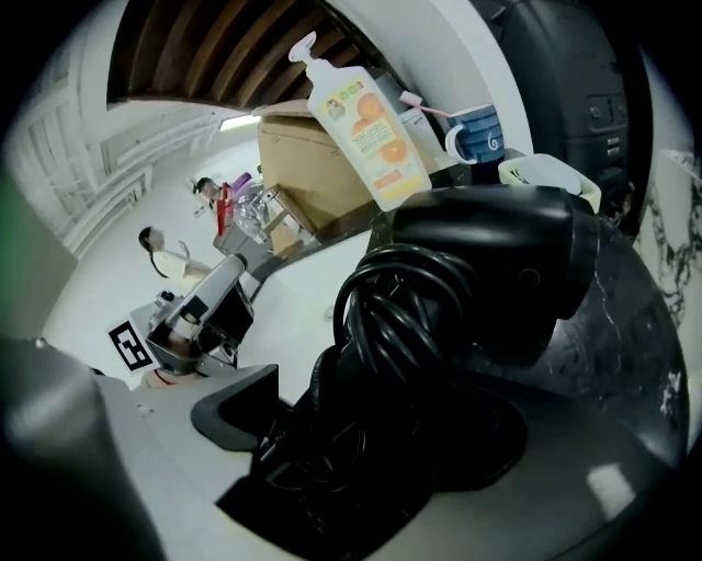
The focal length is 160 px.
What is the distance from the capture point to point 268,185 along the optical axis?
0.365 m

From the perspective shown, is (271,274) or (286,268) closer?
(286,268)

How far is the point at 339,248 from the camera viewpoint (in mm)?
326

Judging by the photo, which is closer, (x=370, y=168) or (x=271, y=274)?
(x=370, y=168)

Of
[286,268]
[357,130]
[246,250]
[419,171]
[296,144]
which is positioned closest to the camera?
[357,130]

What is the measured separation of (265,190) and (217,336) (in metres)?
0.358

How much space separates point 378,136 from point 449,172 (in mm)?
147

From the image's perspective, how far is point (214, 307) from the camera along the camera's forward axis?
5.51 inches

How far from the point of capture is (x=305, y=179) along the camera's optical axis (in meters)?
0.342

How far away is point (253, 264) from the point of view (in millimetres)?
899

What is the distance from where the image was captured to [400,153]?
0.198 meters

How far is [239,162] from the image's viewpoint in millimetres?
2099

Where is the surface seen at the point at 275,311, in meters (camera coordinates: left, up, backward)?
(0.160, -0.061, -0.332)

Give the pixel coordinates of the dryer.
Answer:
[483, 275]

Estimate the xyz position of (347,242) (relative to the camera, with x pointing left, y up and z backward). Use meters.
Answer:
(0.008, 0.079, -0.318)

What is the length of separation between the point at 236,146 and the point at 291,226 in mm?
3304

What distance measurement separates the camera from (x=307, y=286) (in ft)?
1.031

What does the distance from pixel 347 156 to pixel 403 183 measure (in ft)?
0.314
